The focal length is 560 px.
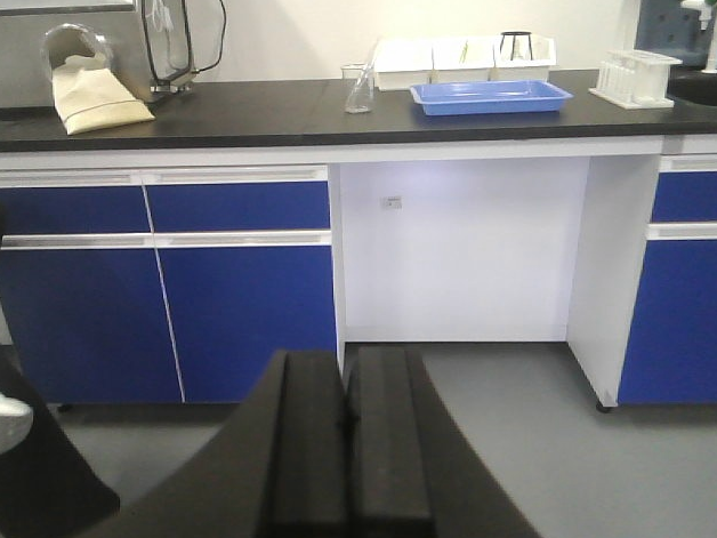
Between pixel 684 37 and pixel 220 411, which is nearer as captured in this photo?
pixel 220 411

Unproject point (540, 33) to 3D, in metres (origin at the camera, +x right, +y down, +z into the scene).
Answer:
(0.538, -0.697, 1.658)

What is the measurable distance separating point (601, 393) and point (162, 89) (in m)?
1.311

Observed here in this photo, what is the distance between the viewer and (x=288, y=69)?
173.0 cm

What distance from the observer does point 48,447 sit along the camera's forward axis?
0.902 metres

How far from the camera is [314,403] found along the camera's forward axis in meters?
0.094

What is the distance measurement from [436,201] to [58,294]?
962mm

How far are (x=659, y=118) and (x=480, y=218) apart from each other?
1.757 feet

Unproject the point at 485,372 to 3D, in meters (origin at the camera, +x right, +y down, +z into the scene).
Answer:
(0.359, 0.294, 1.615)

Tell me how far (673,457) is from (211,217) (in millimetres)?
1166

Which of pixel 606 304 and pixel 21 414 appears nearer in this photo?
pixel 21 414

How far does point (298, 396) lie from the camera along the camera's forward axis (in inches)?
3.78

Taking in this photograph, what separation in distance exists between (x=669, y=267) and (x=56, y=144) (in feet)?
4.223

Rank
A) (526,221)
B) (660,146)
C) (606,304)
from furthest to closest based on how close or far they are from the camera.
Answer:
(526,221)
(606,304)
(660,146)

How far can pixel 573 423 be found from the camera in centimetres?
143.0

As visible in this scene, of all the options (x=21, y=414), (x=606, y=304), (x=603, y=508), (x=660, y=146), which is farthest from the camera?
(x=606, y=304)

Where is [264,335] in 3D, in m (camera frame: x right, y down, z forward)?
(-0.221, 0.155, 1.317)

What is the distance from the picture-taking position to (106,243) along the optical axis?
48.13 inches

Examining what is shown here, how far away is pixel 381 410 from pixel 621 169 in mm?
1347

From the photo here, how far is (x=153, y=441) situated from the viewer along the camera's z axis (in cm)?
139.2

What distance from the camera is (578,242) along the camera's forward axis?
155.5 centimetres

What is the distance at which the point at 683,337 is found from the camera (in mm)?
1282

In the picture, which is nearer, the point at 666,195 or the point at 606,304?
the point at 666,195
